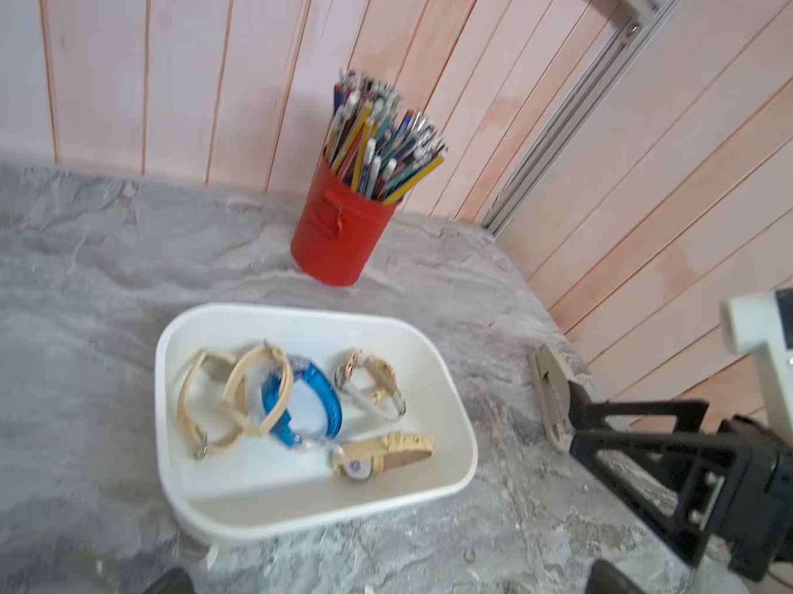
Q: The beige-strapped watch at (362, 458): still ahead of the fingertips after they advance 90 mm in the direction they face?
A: yes
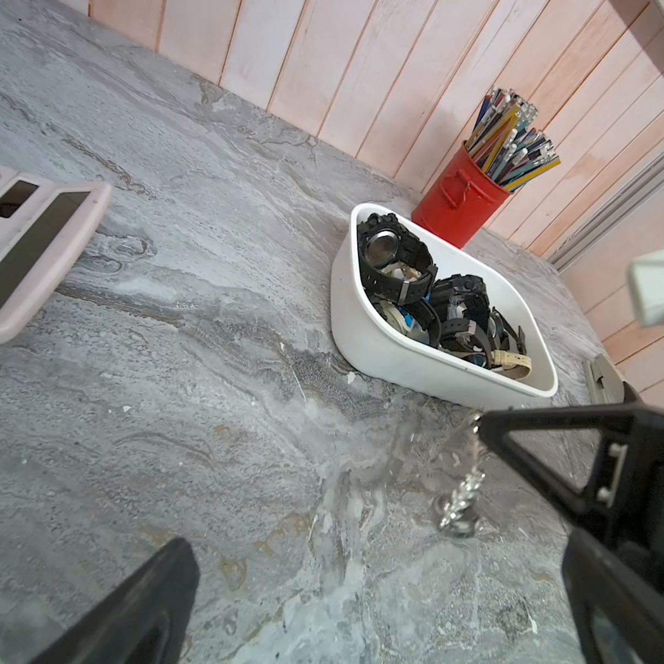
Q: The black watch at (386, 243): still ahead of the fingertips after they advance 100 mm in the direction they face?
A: yes
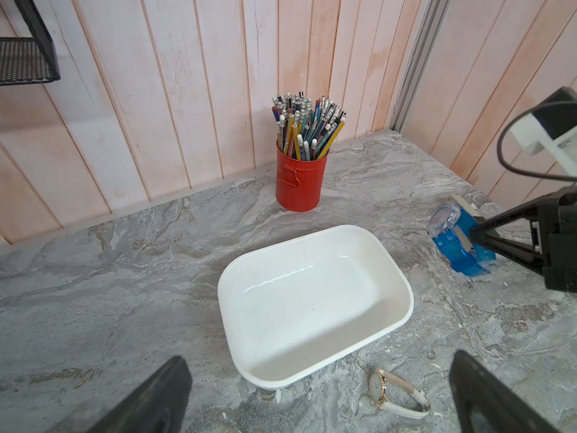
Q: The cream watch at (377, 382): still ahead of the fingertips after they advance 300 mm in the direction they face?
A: no
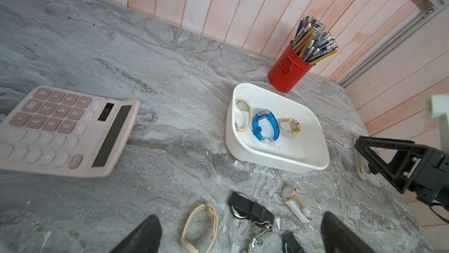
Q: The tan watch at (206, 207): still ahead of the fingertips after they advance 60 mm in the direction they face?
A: yes
